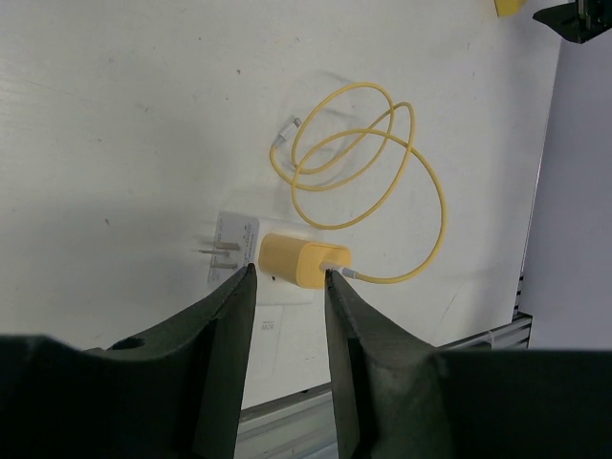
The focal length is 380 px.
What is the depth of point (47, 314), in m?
0.226
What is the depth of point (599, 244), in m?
0.658
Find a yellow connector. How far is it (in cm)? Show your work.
Pixel: (290, 258)
Edges: (300, 286), (308, 241)
Span in pixels = sqrt((308 - 300)^2 + (286 - 241)^2) = 46 px
Real span: about 2.6 cm
Distance from the camera = focal length * real span / span in pixels = 380 * 2.6 / 46 = 21.5 cm
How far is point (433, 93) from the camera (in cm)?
43.5
